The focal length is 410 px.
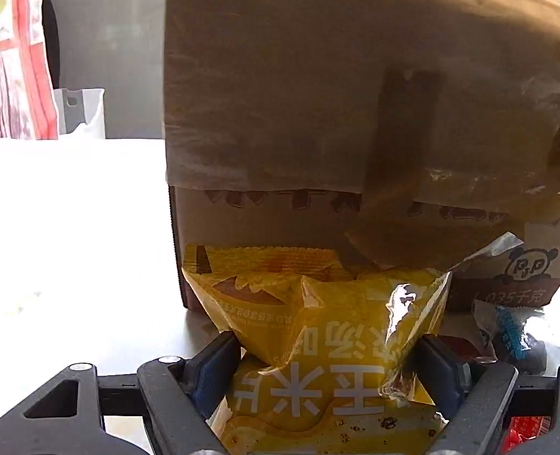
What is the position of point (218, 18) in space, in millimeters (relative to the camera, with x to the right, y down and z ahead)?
(-28, -87, 154)

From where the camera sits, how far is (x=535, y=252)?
246 millimetres

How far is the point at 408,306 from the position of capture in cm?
12.7

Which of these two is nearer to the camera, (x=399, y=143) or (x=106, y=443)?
(x=106, y=443)

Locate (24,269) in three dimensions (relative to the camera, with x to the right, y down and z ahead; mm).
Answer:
(-207, 31, 282)

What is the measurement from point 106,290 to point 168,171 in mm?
126

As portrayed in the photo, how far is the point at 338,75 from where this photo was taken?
0.170 metres

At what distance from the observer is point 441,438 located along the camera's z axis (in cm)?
6.2

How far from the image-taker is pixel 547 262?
254 mm

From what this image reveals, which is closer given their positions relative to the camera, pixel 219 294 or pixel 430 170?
pixel 219 294

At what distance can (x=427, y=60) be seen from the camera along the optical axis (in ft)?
0.537

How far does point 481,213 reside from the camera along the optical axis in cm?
21.3

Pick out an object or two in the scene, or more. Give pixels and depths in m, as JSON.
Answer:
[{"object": "yellow snack bag", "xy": [312, 307], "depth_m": 0.121}]

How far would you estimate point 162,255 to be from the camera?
1.016ft

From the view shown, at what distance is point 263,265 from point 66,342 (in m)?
0.170

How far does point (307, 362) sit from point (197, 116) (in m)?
0.123

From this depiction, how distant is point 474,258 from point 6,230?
0.386m

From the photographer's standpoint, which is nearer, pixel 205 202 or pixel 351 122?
pixel 351 122
